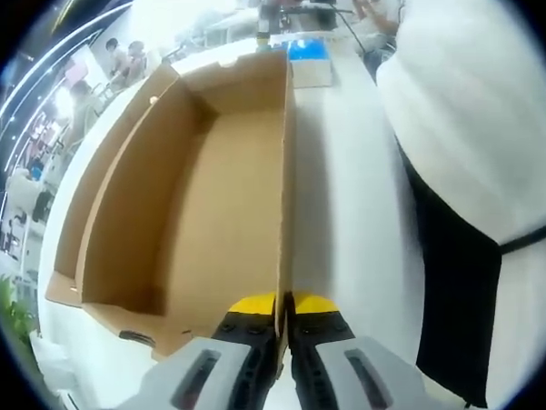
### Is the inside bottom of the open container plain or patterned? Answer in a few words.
Plain, with no pattern

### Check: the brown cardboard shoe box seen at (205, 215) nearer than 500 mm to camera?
yes

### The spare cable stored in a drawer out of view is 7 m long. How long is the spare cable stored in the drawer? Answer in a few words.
7 m

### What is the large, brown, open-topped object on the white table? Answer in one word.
Box

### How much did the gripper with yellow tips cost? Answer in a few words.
Can't tell from the photo

